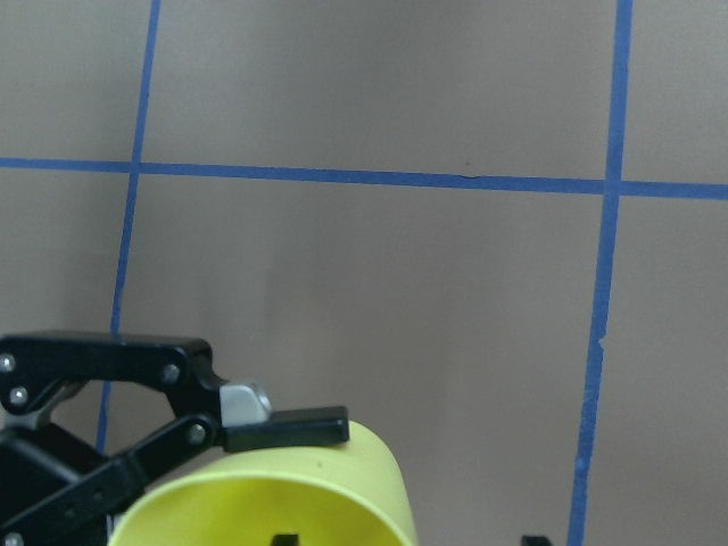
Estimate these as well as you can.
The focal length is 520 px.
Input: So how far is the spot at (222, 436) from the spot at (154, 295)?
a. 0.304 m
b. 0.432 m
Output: a
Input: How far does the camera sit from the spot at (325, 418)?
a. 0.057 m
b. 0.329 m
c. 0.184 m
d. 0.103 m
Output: c
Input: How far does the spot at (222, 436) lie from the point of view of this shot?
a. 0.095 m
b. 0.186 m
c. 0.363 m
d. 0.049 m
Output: b
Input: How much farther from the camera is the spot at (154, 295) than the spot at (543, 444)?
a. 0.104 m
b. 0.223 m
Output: a
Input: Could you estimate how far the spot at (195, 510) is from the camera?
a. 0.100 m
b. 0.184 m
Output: b
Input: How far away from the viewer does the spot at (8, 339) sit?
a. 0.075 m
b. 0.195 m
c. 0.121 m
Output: b
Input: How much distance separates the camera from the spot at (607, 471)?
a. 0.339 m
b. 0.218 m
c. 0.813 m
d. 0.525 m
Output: a
